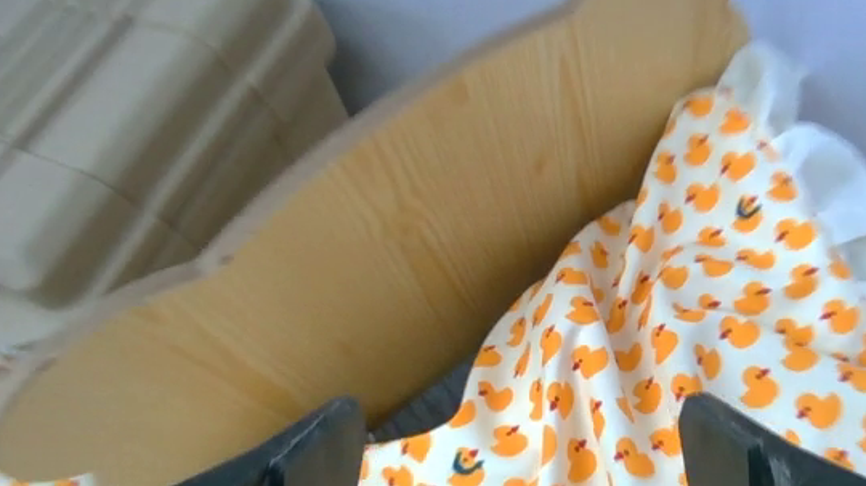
| the scalloped headboard @ (348,289) sideways correction | left by 3 inches |
| the scalloped headboard @ (348,289) forward separation from the fingertips along the gripper's pointing direction | 5 inches |
